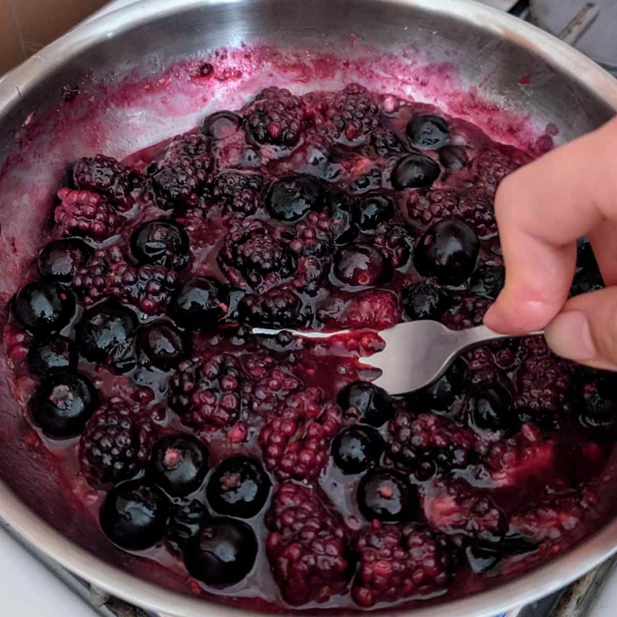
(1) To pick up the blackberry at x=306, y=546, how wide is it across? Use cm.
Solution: 1.9
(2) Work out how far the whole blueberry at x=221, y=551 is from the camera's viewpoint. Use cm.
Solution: 23.8
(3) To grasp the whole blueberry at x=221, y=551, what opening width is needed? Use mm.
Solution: 18
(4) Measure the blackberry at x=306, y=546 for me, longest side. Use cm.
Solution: 2.9
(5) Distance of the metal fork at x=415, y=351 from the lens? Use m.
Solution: 0.272
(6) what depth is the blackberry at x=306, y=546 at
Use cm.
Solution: 24.0
